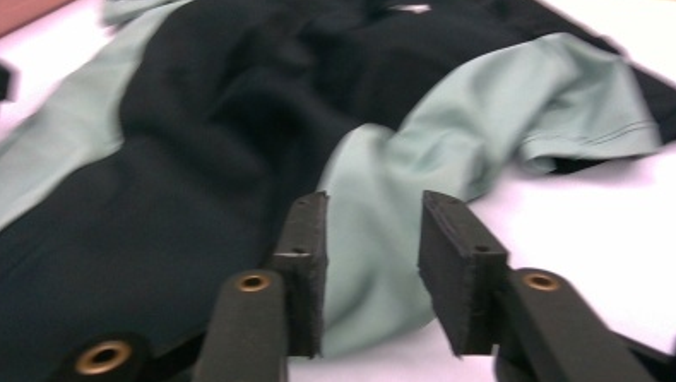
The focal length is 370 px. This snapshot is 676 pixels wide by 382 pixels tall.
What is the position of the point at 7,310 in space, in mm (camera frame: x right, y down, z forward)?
(-150, 55, 169)

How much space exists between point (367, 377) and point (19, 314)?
0.519ft

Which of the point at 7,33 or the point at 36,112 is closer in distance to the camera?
the point at 36,112

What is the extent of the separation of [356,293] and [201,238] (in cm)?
8.8

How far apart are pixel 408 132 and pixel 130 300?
0.151 m

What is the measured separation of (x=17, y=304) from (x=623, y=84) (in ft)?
1.031

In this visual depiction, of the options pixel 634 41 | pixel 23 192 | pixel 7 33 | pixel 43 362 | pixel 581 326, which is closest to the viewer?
pixel 581 326

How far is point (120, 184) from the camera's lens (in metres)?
0.202

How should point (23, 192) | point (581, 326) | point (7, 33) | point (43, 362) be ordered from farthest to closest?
point (7, 33)
point (23, 192)
point (43, 362)
point (581, 326)

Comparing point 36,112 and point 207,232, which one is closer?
point 207,232

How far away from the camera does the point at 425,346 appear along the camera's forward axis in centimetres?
14.6

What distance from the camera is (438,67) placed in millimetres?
208

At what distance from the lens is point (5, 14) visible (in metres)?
0.343

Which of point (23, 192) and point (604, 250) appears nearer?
point (604, 250)

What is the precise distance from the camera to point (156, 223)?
0.614ft

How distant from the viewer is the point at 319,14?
288 millimetres

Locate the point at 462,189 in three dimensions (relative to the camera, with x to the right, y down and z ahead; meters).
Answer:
(0.054, -0.001, 0.161)

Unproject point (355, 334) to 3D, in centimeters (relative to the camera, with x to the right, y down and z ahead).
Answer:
(0.7, 5.5, 14.0)

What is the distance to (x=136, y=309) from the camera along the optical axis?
163 mm

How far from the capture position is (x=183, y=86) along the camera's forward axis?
0.232m

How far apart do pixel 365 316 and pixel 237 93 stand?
157 mm

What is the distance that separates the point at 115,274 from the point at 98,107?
0.135 m

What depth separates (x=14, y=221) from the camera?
20.0cm
